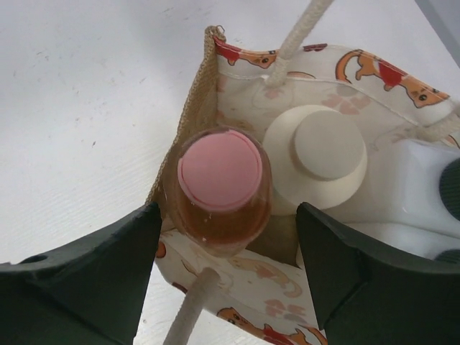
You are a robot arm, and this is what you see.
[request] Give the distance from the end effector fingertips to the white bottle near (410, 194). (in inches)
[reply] 3.6 inches.
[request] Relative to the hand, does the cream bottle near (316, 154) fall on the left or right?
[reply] Right.
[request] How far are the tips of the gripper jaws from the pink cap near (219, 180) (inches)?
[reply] 2.1 inches.
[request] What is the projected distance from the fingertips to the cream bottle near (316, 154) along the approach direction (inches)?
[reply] 0.9 inches.
